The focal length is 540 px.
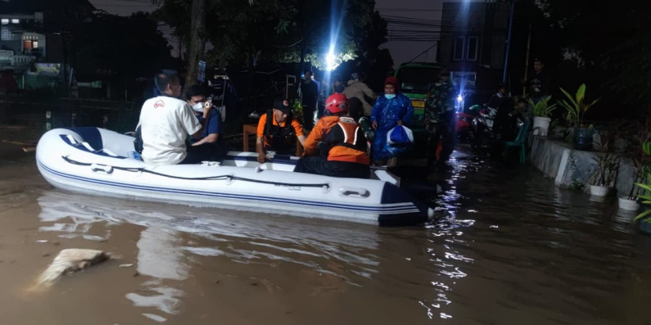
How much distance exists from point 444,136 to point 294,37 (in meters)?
8.34

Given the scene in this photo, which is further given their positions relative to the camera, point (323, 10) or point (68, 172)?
point (323, 10)

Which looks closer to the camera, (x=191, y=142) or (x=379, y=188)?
(x=379, y=188)

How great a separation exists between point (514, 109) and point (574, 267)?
6.80 meters

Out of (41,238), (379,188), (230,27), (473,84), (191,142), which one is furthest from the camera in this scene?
(473,84)

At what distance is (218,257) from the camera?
173 inches

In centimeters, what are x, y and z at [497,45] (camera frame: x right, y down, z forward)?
(1119, -762, 3481)

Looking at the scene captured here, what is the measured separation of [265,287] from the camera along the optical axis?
150 inches

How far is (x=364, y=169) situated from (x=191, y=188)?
190 centimetres

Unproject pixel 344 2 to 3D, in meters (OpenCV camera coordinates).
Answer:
(0.50, -4.22, 14.12)

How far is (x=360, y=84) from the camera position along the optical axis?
31.7 feet

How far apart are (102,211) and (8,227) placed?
2.98 feet

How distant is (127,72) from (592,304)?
1351 inches

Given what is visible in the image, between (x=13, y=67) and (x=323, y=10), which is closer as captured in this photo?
(x=323, y=10)

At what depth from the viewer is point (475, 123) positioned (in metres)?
13.1

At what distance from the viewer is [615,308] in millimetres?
3732

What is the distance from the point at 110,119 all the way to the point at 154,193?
7974mm

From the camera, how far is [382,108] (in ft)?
25.1

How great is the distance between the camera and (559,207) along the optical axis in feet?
22.1

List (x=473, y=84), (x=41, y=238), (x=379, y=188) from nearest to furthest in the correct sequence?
(x=41, y=238), (x=379, y=188), (x=473, y=84)

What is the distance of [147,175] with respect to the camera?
6.00 m

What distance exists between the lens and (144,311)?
3350 mm

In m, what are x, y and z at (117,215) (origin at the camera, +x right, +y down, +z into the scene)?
(-2.15, 0.55, 5.51)
